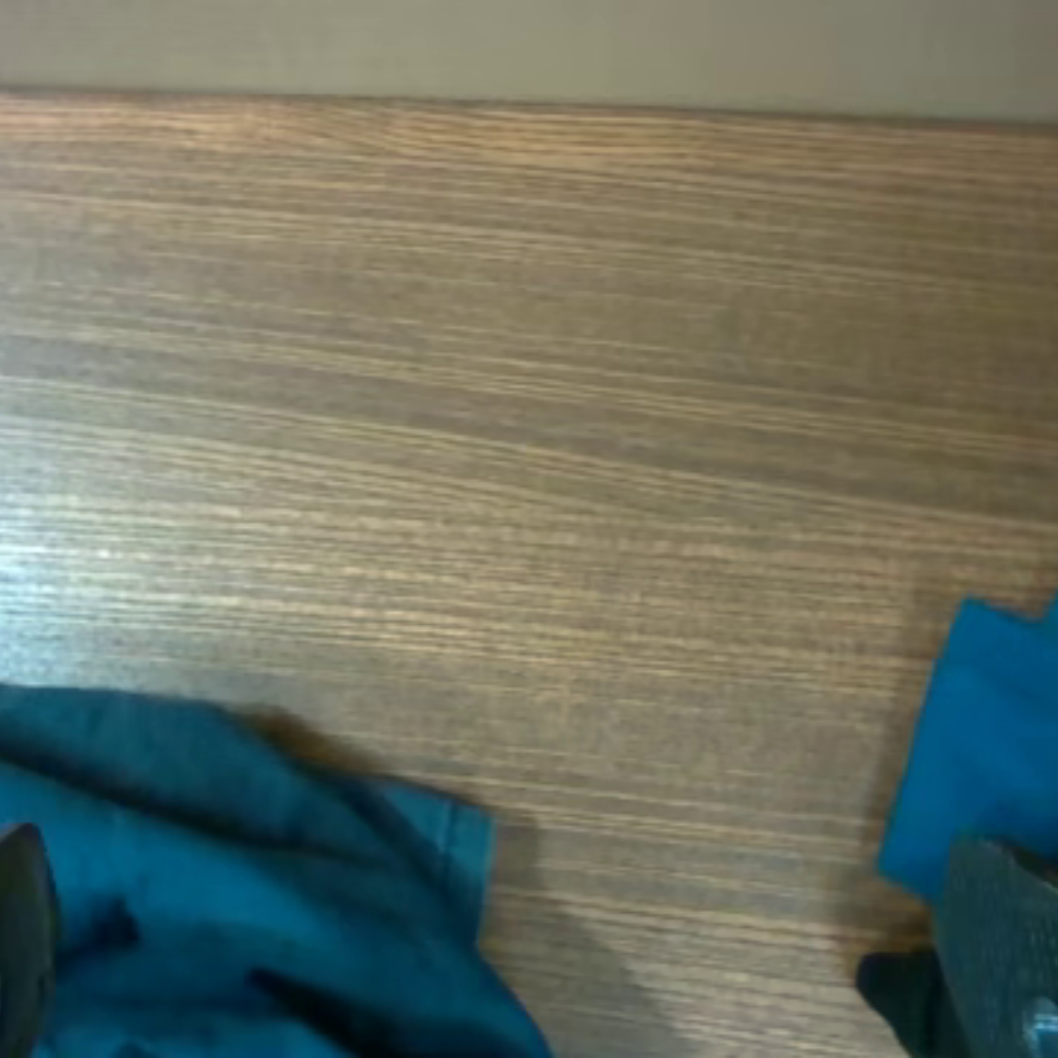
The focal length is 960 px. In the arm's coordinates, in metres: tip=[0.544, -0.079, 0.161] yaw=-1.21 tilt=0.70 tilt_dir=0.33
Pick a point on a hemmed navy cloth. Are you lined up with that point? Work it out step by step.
Hemmed navy cloth: pixel (268, 880)
Where the gripper would land if lowered straight down: (499, 823)
Offset right in the picture ≈ -0.055 m
Offset up in the picture ≈ -0.013 m
Picture right, in the arm's axes = (cos(yaw), sin(yaw)) = (cos(-1.21), sin(-1.21)) = (0.353, -0.936)
Picture up, in the arm's axes = (-sin(yaw), cos(yaw)) = (0.936, 0.353)
Move = offset right × picture right + offset up × picture up = -0.055 × (0.353, -0.936) + (-0.013) × (0.936, 0.353) = (-0.032, 0.047) m
New position = tip + move = (0.544, -0.079) + (-0.032, 0.047) = (0.512, -0.032) m
Distance to move = √((-0.032)² + 0.047²) = 0.057 m
Lined up (within 0.02 m)? 0.057 ≥ 0.02, so no
